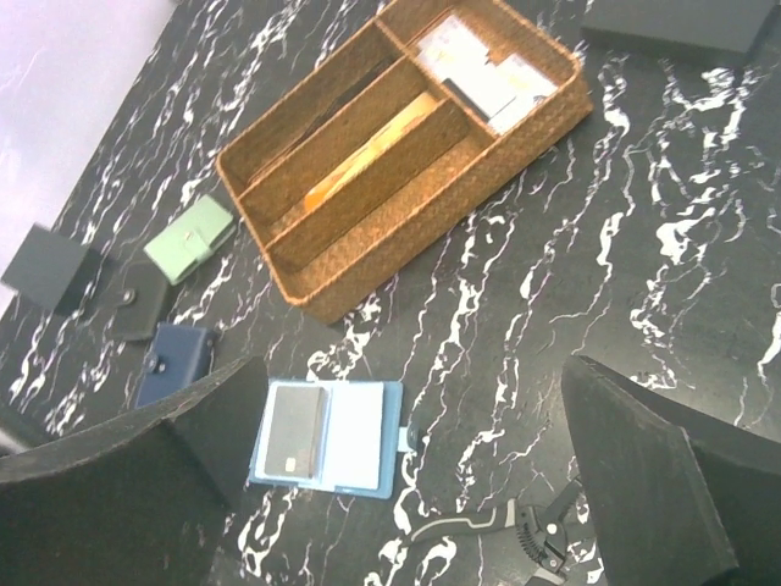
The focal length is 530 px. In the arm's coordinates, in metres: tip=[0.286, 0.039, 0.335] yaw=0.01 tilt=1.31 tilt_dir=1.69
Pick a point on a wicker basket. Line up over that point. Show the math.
Wicker basket: pixel (338, 247)
Where the gripper would land: (557, 469)
Gap right in the picture ≈ -0.210 m
Gap up in the picture ≈ 0.244 m
Picture right, in the arm's axes = (cos(yaw), sin(yaw)) = (cos(0.01), sin(0.01)) = (1.000, 0.010)
Picture up, in the arm's axes = (-sin(yaw), cos(yaw)) = (-0.010, 1.000)
Move = gap right · picture right + gap up · picture up = -0.210 · (1.000, 0.010) + 0.244 · (-0.010, 1.000) = (-0.212, 0.242) m
Target = tip + move = (0.286, 0.039) + (-0.212, 0.242) = (0.074, 0.281) m
Distance to move = √((-0.212)² + 0.242²) = 0.322 m
Lined up already (within 0.02 m)? 0.322 ≥ 0.02, so no
